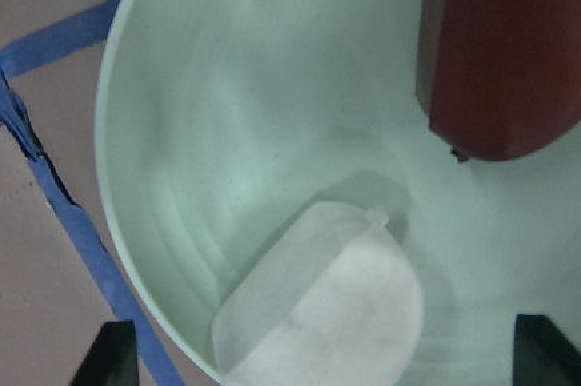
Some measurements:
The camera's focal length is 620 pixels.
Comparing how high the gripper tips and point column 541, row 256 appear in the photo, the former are lower.
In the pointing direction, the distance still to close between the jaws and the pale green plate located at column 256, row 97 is 1.0 inches.
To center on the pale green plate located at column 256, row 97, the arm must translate left.
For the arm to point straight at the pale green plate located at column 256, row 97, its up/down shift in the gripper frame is 2.4 inches up.
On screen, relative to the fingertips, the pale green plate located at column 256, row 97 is higher.
